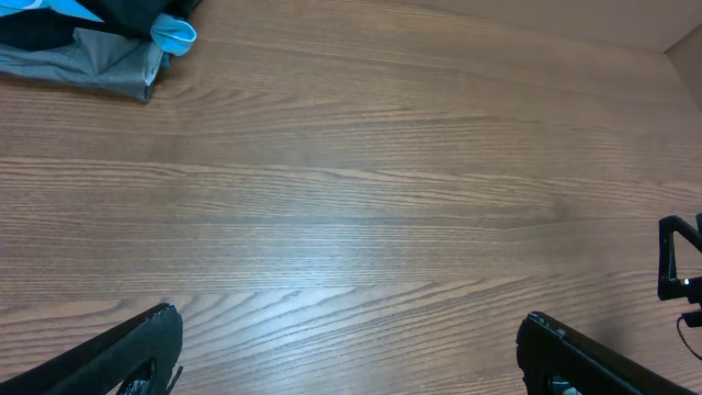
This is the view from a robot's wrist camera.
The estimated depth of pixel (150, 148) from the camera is 43.5 cm.
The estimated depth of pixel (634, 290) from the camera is 55.8 cm.
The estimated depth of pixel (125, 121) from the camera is 44.0 cm.
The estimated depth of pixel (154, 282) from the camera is 37.8 cm.
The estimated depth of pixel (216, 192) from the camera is 43.6 cm.
